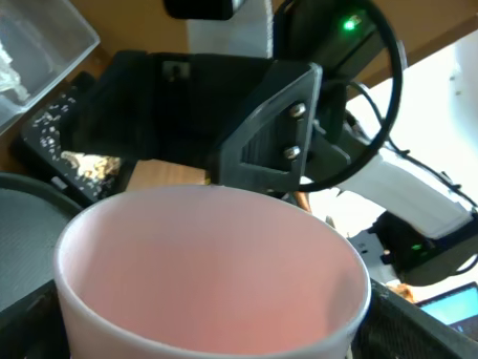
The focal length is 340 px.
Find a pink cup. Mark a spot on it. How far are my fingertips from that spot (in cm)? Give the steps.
Where the fingertips would meet: pixel (209, 291), depth ≈ 9.5 cm
Pink cup: pixel (205, 274), depth ≈ 11.9 cm
Forward = object depth - fingertip depth = 11.9 - 9.5 = 2.4 cm
Right of the fingertips ≈ -0.1 cm
Down from the fingertips ≈ 0.3 cm
Straight-line distance = √(forward² + right² + down²) = √(2.4² + (-0.1)² + 0.3²) = 2.4 cm
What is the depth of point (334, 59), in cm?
24.6
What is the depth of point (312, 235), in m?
0.104
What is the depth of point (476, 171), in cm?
304.4
